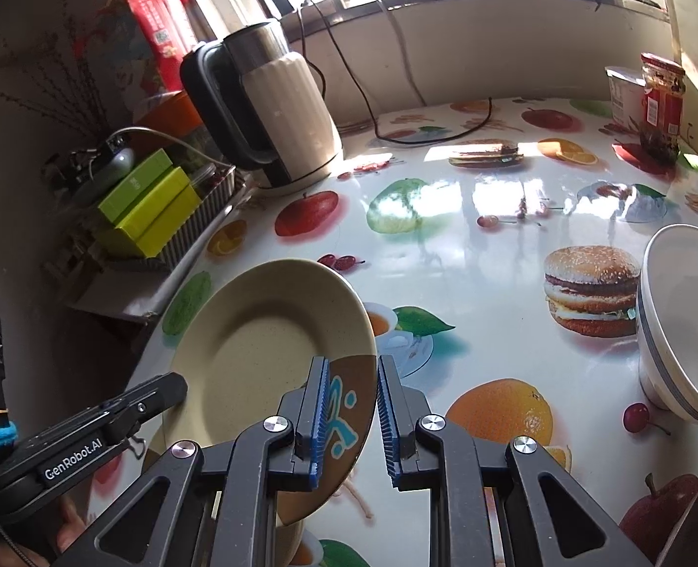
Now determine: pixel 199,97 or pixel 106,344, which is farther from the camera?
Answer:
pixel 106,344
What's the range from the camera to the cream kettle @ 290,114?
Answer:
12.9 in
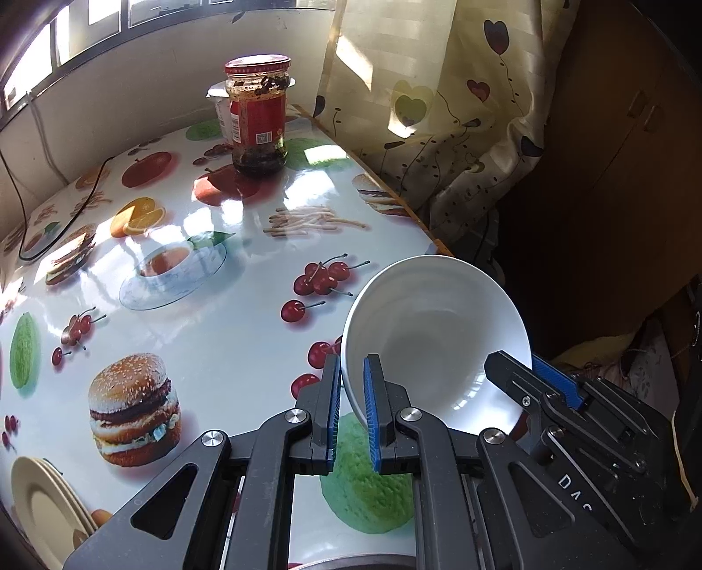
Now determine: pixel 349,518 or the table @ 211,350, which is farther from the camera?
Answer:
the table @ 211,350
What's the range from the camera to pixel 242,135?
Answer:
8.9 in
